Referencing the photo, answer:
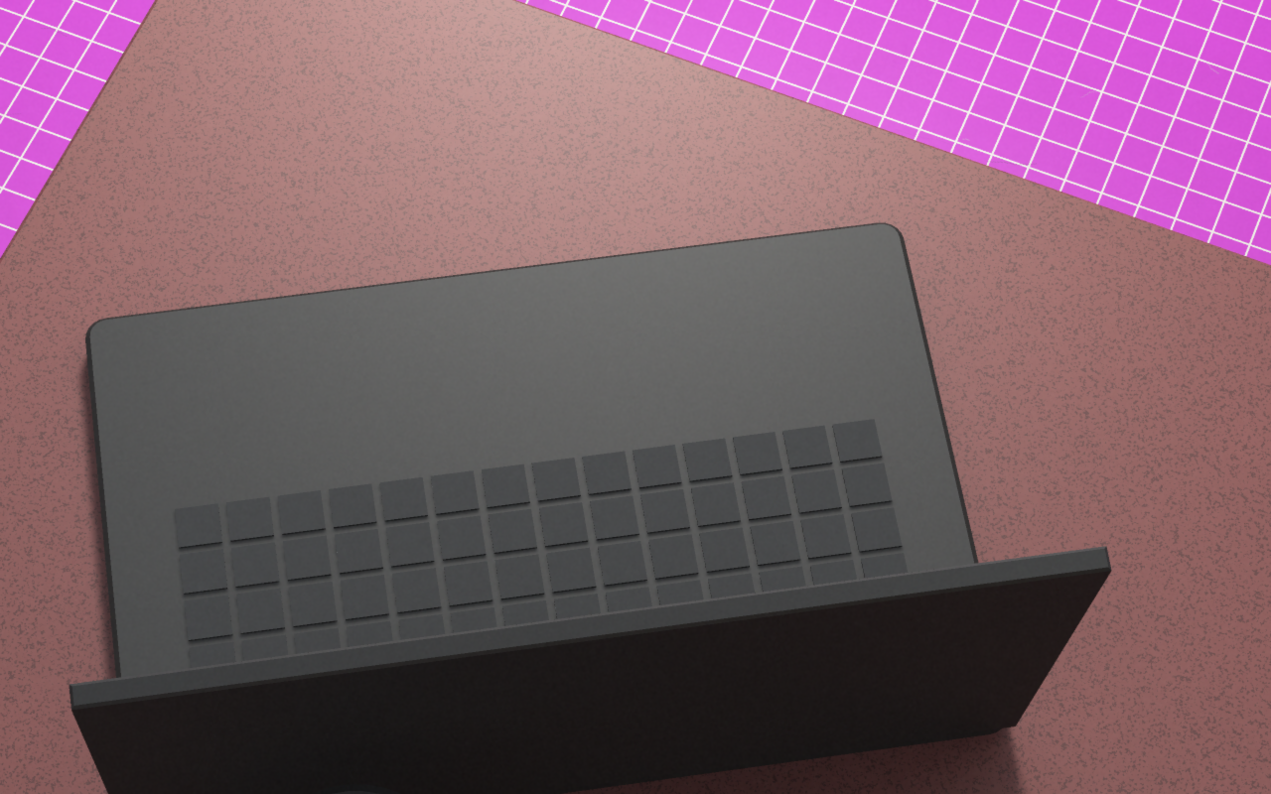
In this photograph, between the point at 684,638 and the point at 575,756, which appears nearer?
the point at 684,638

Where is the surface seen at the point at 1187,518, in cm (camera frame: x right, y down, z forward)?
(20.7, 4.6, 127.9)

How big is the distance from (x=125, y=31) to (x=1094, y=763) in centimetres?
114.6

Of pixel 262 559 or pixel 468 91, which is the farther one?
pixel 468 91

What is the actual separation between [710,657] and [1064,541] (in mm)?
247

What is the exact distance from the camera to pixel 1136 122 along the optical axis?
7.141 feet

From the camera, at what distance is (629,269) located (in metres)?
1.314

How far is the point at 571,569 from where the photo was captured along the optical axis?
124.9 centimetres

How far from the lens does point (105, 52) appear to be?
218.7 centimetres

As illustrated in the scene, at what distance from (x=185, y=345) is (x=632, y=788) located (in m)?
0.244

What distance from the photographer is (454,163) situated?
4.430 ft

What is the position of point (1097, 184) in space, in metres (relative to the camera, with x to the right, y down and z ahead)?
(0.292, -0.134, 2.153)

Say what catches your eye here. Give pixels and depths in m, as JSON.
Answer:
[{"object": "laptop", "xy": [549, 511], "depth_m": 1.260}]

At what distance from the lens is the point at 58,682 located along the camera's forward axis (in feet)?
4.057

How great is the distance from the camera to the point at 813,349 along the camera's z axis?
1.298 metres

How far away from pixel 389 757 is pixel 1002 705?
0.719ft

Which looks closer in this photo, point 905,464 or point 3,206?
point 905,464

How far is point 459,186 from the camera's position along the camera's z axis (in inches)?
52.96
